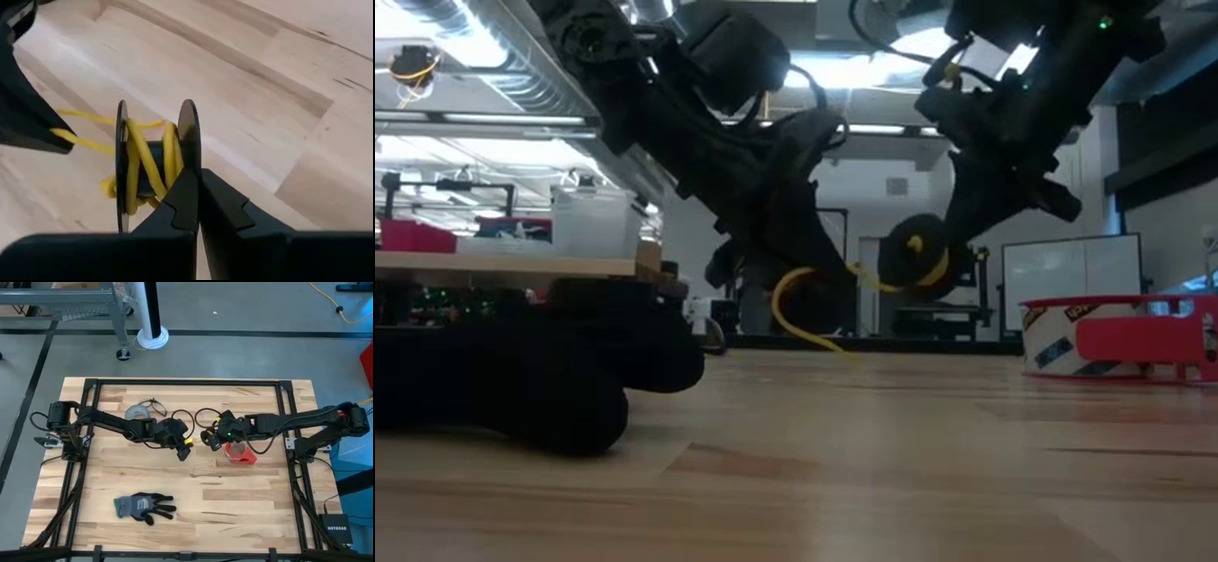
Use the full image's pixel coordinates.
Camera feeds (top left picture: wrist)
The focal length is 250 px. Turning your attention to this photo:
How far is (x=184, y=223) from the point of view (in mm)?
62

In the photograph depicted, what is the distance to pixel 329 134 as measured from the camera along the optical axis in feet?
0.65

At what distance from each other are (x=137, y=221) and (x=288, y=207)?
0.402ft

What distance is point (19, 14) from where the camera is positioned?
0.567ft

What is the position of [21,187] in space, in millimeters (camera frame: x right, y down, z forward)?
(-169, 48, 247)

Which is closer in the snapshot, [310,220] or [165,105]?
[310,220]

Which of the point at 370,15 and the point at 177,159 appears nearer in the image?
the point at 177,159

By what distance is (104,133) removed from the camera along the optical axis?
0.24 m

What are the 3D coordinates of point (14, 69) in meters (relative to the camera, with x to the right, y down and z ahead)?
(-0.103, -0.042, 0.144)

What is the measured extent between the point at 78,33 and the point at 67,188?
17.1 cm

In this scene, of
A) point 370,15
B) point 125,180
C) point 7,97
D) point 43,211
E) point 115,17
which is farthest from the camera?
point 115,17

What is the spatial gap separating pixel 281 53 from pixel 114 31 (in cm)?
16.9

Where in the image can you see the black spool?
(120, 148)

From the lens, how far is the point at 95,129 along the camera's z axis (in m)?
0.24

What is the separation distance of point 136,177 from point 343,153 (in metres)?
0.16

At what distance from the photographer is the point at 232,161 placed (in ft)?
0.69

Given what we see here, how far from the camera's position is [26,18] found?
0.19 meters

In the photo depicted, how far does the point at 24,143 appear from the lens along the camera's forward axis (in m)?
0.15
